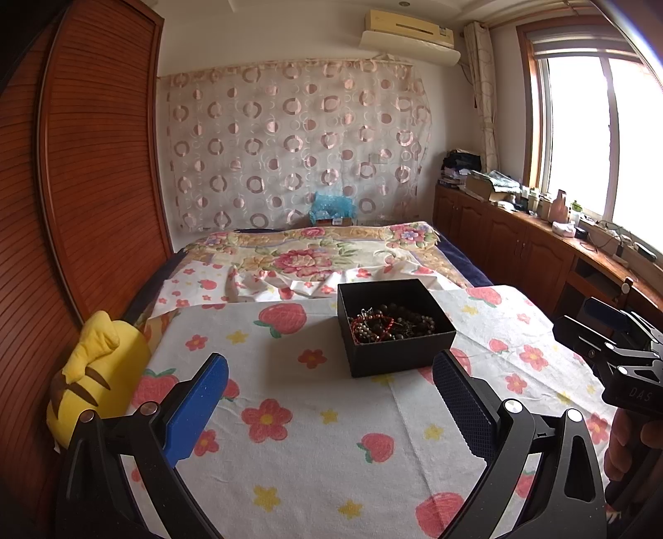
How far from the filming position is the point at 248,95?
5.061ft

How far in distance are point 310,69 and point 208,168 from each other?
1.170m

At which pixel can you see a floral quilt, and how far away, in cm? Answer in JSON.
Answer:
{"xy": [307, 257], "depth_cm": 122.2}

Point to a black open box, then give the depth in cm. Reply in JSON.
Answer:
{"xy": [398, 357], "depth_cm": 27.8}

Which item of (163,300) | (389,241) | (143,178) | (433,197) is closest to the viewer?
(163,300)

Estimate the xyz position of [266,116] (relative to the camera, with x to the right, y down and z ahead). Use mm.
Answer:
(-510, -1309, 1659)

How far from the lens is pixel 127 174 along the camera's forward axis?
0.730 m

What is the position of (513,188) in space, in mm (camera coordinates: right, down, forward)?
(1304, -673, 1389)

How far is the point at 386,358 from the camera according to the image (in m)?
0.277

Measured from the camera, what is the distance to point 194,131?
1.600m

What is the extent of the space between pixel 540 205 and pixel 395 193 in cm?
124.3

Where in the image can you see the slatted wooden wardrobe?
(83, 174)

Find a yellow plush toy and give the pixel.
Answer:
(91, 382)

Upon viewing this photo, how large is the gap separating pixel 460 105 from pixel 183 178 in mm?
2576

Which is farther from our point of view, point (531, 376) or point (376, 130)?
point (376, 130)

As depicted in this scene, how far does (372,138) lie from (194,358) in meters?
2.092

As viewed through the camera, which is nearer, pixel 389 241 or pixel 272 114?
pixel 389 241

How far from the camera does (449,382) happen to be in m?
0.087

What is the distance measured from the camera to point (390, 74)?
1563 mm

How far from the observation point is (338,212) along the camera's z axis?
206.6 centimetres

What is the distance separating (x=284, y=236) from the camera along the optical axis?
1.422 metres
